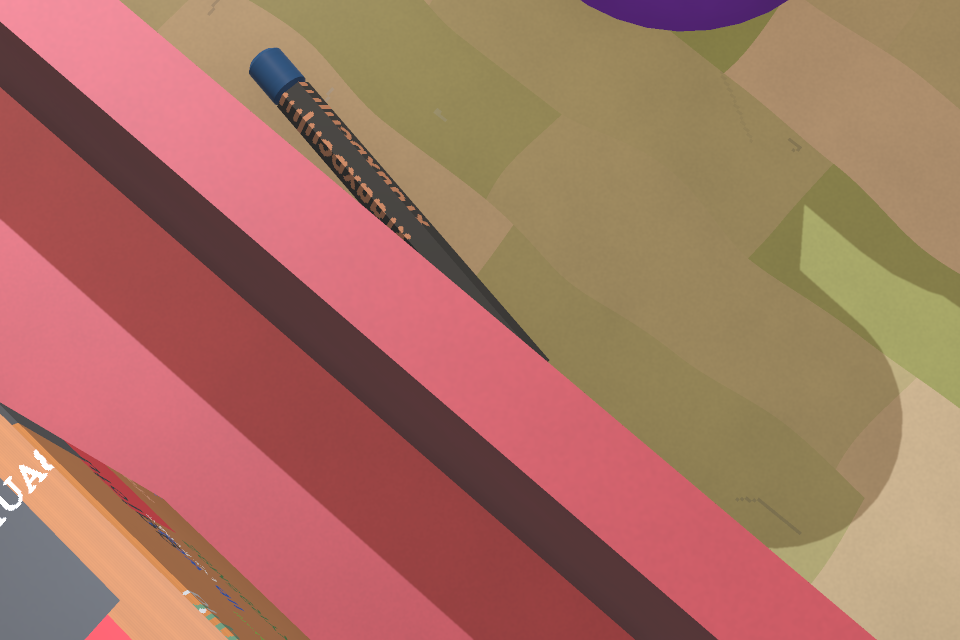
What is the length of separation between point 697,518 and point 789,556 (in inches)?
4.93

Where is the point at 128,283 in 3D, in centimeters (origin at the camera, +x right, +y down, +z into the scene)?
(-7.1, -0.7, 28.0)

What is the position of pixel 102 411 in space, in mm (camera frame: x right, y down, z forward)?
(-75, 18, 274)

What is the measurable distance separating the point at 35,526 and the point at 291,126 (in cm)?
11.5

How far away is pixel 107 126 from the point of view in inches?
7.00

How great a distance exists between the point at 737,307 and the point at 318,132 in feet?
0.30

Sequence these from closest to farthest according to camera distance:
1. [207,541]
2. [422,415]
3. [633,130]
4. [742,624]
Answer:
[742,624]
[422,415]
[207,541]
[633,130]

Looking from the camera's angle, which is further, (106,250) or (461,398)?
(106,250)

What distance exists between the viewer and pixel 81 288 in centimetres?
28.0

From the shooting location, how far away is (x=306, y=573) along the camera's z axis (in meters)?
0.27

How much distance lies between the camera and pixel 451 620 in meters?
0.27

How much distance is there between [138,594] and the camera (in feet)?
0.64

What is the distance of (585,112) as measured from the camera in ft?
0.95

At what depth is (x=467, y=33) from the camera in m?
0.29

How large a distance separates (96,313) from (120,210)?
22 mm

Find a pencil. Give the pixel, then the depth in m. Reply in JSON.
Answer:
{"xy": [368, 177], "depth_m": 0.279}

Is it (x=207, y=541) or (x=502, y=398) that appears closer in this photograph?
(x=502, y=398)

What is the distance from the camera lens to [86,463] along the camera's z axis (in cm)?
22.8
